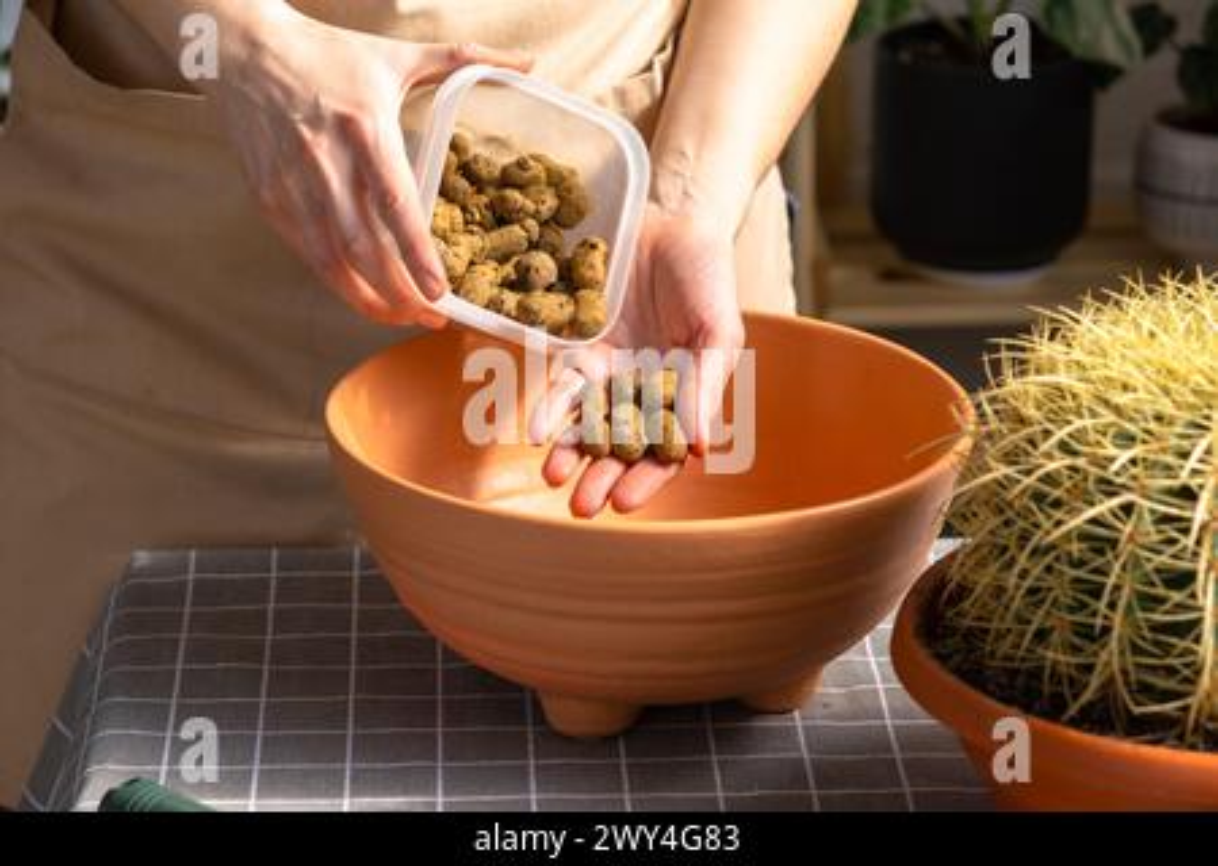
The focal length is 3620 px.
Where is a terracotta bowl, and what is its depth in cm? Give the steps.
Pixel: (675, 553)
Endpoints: (366, 537), (940, 515)
Span in pixels = √((940 - 366)² + (537 - 515)²) = 574 px
Actual span ≈ 25.8 cm
Distance = focal length · actual span / span in pixels = 3620 · 25.8 / 574 = 162.7 cm
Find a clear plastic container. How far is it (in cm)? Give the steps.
Pixel: (561, 139)
Endpoints: (475, 66), (621, 309)
Span in pixels = √((621 - 475)² + (309 - 66)²) = 283 px
Actual span ≈ 14.7 cm
Distance = focal length · actual span / span in pixels = 3620 · 14.7 / 283 = 188.0 cm
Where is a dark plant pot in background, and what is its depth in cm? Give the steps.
Pixel: (978, 155)
Endpoints: (878, 47), (1065, 244)
Span in pixels = √((1065 - 878)² + (244 - 47)²) = 272 px
Actual span ≈ 26.7 cm
Distance = focal length · actual span / span in pixels = 3620 · 26.7 / 272 = 355.3 cm
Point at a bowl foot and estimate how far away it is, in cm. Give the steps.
Pixel: (588, 715)
Endpoints: (542, 710), (634, 718)
Span in pixels = √((634 - 542)² + (718 - 710)²) = 92 px
Actual span ≈ 4.2 cm
Distance = focal length · actual span / span in pixels = 3620 · 4.2 / 92 = 165.3 cm
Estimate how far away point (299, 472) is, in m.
2.010
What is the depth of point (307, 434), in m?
2.024
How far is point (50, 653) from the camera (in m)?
2.042
